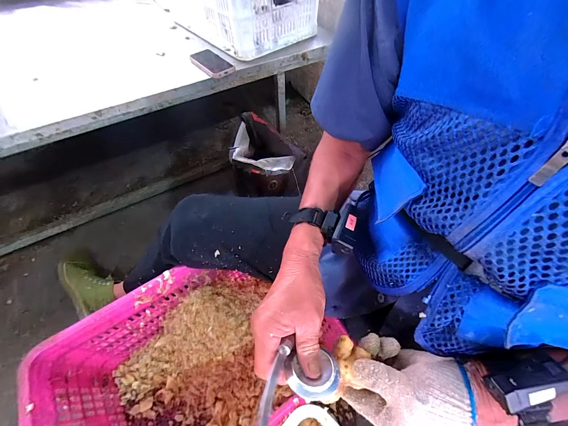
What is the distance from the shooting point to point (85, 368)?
0.55 m

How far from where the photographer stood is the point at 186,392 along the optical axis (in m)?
0.62

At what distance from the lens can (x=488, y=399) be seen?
0.27 meters

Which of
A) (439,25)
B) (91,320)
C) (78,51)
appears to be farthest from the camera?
(78,51)

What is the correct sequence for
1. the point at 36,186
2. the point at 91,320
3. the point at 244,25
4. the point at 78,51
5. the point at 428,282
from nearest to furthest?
the point at 428,282 → the point at 91,320 → the point at 244,25 → the point at 36,186 → the point at 78,51

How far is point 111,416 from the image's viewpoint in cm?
55.8

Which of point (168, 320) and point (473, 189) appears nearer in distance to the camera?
point (473, 189)

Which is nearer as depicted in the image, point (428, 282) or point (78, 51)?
point (428, 282)

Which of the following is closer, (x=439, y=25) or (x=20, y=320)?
(x=439, y=25)

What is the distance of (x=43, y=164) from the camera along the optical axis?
0.98m

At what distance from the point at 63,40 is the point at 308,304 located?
5.011ft

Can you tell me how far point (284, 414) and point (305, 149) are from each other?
0.92 m

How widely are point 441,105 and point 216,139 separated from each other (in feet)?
3.33

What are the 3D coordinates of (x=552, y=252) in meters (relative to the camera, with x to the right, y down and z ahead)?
(0.193, 0.029, 0.181)

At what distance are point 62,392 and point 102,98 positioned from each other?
1.31 m

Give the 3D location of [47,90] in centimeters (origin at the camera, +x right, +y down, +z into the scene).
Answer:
(-110.9, -57.3, 117.9)

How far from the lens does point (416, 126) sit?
0.26m

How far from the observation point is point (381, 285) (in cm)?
33.7

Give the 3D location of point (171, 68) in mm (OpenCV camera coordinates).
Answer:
(-473, -607, 1063)

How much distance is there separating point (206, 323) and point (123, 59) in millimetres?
1219

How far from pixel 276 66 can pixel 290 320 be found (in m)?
0.79

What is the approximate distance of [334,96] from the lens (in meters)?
0.36

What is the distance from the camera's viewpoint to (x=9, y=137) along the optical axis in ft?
1.96
